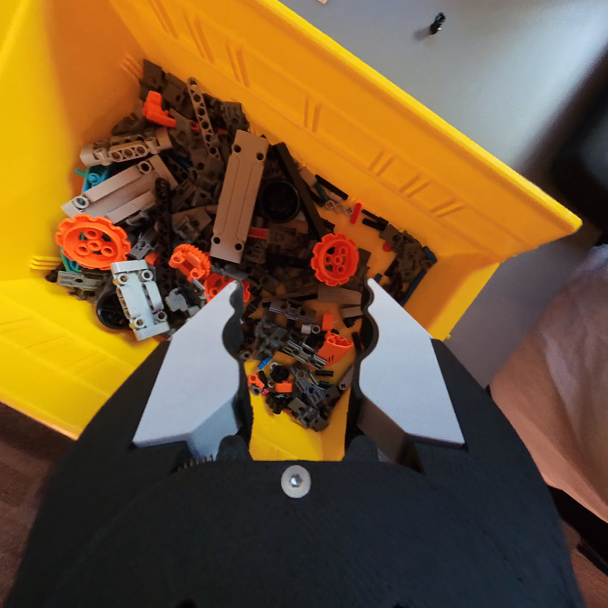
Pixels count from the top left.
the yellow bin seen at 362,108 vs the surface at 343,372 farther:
The surface at 343,372
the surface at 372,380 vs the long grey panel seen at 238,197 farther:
The long grey panel seen at 238,197
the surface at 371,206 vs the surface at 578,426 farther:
The surface at 578,426
